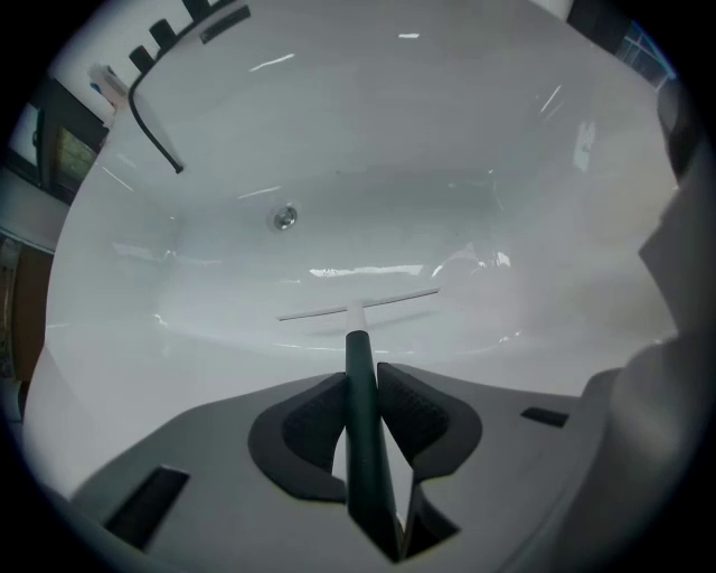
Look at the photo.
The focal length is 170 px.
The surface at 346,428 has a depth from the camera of 9.4 cm.
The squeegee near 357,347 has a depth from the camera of 12.9 cm.
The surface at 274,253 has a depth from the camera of 33.9 cm.
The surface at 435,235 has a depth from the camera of 30.4 cm.
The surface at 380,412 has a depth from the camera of 9.9 cm.
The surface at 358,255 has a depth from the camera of 32.4 cm.
